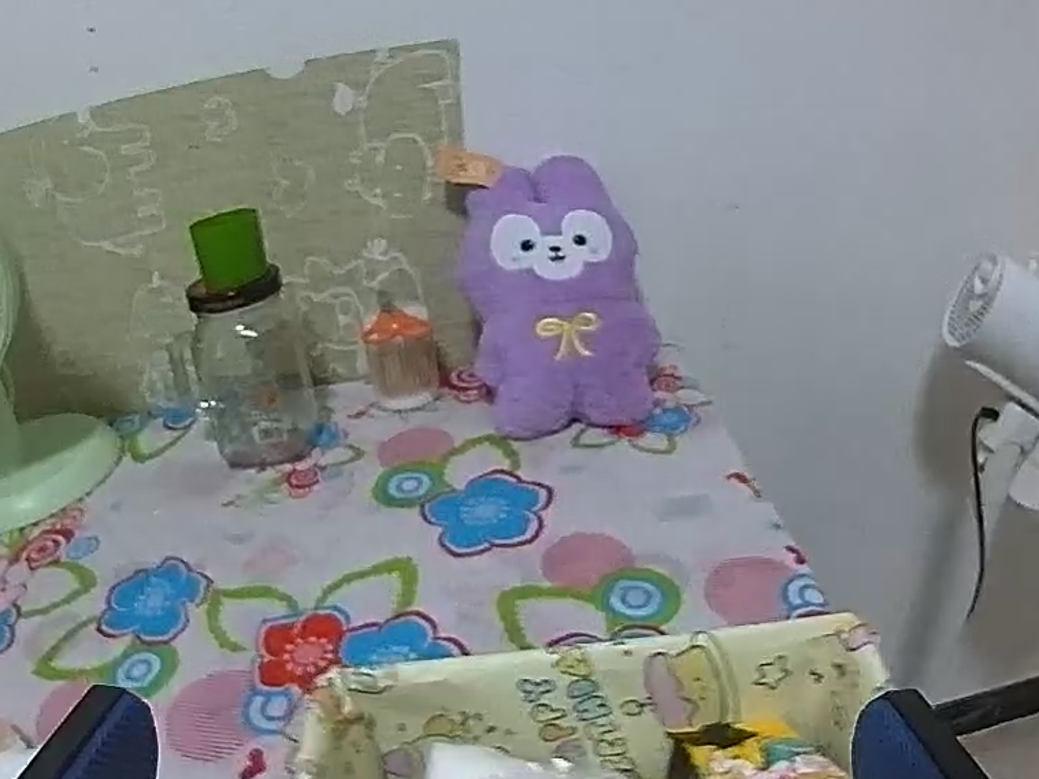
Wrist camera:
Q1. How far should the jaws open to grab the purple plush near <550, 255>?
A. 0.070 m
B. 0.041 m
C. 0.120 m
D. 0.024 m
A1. C

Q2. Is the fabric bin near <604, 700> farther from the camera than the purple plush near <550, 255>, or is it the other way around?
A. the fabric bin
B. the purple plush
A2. B

